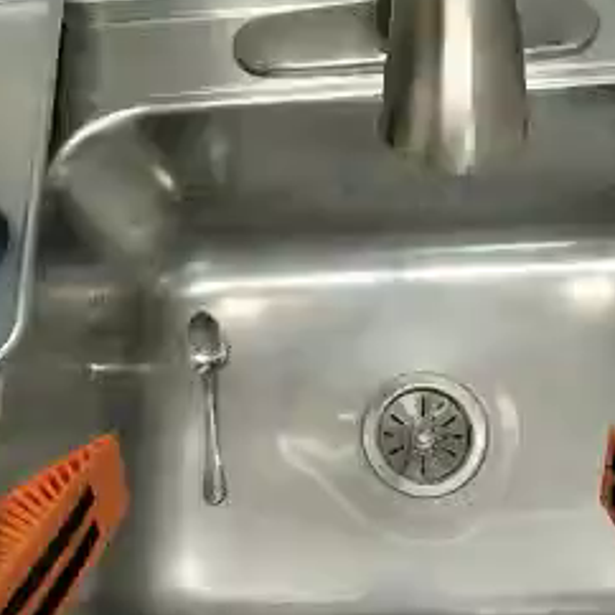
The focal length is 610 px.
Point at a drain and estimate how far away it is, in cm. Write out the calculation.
Pixel: (428, 438)
Opposite edges: (364, 437), (486, 437)
Apparent span = 486 - 364 = 122 px
Actual span ≈ 10.8 cm
Distance = focal length × actual span / apparent span = 610 × 10.8 / 122 = 54.0 cm
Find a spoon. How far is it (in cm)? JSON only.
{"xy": [212, 415], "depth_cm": 55.7}
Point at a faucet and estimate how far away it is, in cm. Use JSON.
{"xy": [458, 41], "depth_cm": 19.4}
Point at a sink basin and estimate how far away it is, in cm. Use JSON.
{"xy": [537, 583], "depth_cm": 48.9}
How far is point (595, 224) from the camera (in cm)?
54.8
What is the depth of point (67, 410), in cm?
40.4
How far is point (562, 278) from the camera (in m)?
0.568
